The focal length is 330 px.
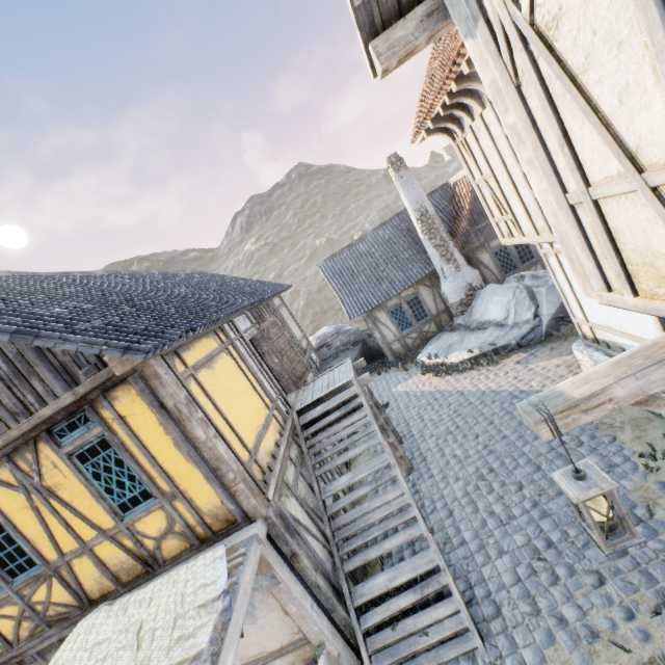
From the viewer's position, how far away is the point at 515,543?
5.68 meters

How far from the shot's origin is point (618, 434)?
6395mm

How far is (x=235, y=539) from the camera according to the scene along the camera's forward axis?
4809 millimetres

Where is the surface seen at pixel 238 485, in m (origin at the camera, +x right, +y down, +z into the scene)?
(-1.41, 2.30, 4.99)

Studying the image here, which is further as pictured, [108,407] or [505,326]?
[505,326]

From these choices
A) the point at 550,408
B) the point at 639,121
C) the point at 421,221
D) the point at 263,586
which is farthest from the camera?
the point at 421,221

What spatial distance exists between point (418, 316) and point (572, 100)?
1389 centimetres

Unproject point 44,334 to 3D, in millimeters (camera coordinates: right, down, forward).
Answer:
(-3118, 17, 3596)

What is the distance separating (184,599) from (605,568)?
5723 millimetres

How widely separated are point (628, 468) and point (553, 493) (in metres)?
1.27

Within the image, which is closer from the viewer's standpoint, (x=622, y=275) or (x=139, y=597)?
(x=622, y=275)

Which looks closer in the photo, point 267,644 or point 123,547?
point 123,547

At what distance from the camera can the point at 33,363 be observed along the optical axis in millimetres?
4277

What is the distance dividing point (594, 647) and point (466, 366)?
8.31 meters

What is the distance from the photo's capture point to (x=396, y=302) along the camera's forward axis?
1569cm

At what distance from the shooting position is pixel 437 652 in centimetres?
486

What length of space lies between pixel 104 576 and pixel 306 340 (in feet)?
37.0

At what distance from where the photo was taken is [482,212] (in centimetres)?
1415

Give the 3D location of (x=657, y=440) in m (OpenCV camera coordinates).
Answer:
(5.76, 1.91, 5.90)

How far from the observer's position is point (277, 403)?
795cm

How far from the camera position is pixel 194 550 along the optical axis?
511 centimetres

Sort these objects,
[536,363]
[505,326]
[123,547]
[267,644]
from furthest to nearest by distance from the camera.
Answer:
1. [505,326]
2. [536,363]
3. [267,644]
4. [123,547]

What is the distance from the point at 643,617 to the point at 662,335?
13.7 ft
